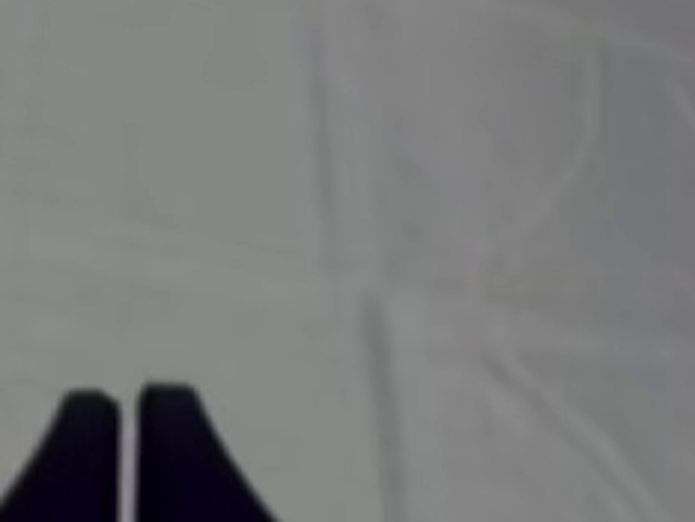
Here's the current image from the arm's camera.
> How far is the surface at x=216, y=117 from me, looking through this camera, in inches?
It's 15.3 inches away.
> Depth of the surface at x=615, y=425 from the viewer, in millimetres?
It's about 362 millimetres away.
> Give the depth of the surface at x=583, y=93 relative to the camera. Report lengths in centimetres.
Close to 47.0 centimetres.
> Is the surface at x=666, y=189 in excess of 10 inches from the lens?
yes
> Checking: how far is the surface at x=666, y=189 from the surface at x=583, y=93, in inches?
They're about 2.1 inches apart.
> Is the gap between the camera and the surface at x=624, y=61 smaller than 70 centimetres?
yes
